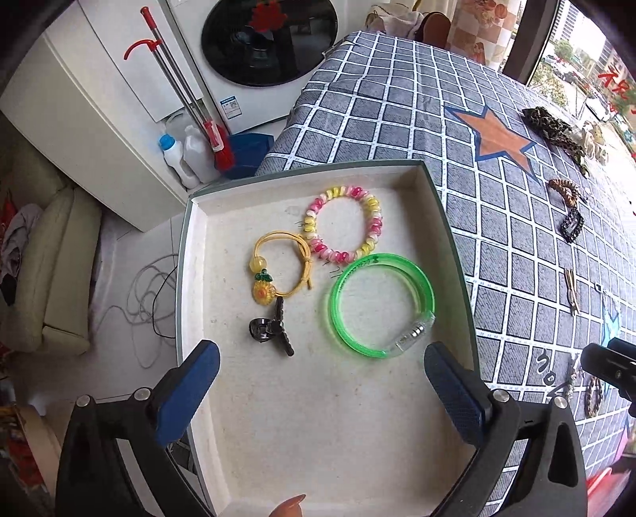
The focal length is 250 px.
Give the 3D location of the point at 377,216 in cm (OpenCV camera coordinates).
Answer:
(4.8, -4.6, 19.7)

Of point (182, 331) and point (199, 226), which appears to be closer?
point (182, 331)

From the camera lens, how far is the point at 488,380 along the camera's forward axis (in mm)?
158

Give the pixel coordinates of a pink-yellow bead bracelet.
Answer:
(342,224)

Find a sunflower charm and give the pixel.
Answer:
(264, 292)

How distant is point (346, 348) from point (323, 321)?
27mm

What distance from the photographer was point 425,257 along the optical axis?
190 mm

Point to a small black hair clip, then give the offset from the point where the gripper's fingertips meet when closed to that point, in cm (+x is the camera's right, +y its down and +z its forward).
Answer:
[272,327], offset (-3.5, 0.7, 4.6)

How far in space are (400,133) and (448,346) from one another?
0.229m

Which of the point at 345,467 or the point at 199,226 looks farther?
the point at 199,226

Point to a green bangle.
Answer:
[381, 304]

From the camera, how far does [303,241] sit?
0.632 ft

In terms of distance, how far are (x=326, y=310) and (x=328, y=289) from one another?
1.6 cm

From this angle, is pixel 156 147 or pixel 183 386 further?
pixel 156 147

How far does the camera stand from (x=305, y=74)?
0.774 metres

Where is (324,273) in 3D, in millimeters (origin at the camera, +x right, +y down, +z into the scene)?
(3, 1, 193)

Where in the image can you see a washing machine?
(270, 43)

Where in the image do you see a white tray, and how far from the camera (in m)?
[223,302], 0.196 m

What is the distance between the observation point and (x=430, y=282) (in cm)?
18.4

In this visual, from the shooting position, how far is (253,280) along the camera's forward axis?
0.647 feet

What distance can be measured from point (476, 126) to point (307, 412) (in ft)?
1.248

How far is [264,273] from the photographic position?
0.187 meters

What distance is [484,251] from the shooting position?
0.191m
